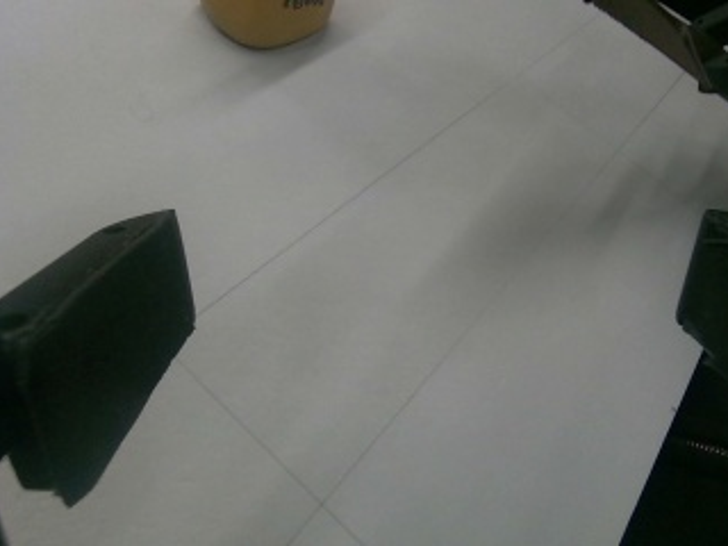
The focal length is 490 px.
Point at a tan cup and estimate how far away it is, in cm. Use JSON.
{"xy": [265, 23], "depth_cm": 28.8}
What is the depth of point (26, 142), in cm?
23.3
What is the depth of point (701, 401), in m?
0.258
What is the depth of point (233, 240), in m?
0.237
